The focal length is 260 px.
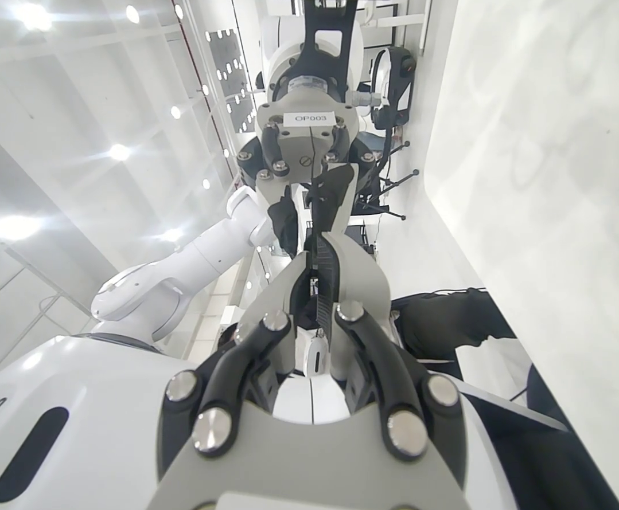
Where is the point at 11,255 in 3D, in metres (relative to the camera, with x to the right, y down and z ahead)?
(-3.569, 0.005, 3.111)

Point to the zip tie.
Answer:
[314, 236]

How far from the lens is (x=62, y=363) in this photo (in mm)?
311

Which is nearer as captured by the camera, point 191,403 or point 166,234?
point 191,403

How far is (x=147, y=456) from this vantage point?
0.880 feet

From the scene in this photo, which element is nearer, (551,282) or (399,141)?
(551,282)

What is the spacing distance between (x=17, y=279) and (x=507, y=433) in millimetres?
4732

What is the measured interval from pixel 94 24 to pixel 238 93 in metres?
2.44

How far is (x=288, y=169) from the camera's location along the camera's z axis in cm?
17.2

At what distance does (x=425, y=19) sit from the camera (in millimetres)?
2072

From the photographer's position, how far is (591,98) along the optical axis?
16.9cm

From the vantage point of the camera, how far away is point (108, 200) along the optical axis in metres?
4.06

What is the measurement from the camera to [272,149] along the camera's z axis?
0.16m

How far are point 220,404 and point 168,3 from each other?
6.98 meters

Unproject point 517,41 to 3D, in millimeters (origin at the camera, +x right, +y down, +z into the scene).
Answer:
(195, -200, 232)

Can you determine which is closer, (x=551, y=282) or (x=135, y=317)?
(x=551, y=282)

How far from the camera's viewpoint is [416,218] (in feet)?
7.96

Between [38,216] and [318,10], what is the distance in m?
4.93
